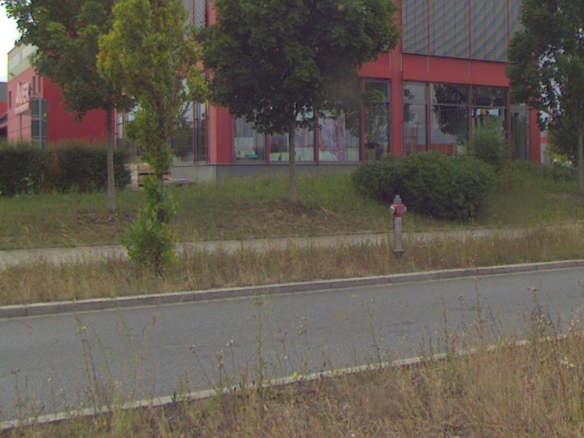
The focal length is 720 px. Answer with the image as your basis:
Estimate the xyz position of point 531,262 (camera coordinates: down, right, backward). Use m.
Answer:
(0.72, 4.16, -12.80)

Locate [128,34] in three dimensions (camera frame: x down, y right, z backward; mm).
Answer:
(-2405, -2226, -9627)

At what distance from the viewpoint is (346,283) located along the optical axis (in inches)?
408

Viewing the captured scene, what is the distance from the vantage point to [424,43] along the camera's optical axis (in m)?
31.1

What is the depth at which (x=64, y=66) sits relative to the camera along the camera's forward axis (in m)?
15.2

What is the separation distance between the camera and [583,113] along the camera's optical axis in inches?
1060

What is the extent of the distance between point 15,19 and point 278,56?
630cm

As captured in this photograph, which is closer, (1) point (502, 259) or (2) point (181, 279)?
(2) point (181, 279)

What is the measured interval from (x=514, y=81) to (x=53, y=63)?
56.8ft

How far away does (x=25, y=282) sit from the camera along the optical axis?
902 centimetres

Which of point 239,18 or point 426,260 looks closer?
point 426,260

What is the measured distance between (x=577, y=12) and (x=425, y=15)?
7234 millimetres

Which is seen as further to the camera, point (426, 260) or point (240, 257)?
point (426, 260)

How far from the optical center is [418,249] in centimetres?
1238

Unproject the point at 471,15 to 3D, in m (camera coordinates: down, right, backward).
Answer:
(-8.87, 8.17, -32.49)

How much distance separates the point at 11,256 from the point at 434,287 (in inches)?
271

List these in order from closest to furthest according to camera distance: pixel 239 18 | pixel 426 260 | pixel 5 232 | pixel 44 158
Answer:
pixel 426 260 → pixel 5 232 → pixel 239 18 → pixel 44 158

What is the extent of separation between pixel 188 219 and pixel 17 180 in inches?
269

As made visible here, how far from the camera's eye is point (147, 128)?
33.5ft

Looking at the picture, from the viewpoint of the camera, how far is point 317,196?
815 inches

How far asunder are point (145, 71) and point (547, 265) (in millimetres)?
7271

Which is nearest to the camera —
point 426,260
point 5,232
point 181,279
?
point 181,279

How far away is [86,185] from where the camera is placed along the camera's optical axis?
21565mm
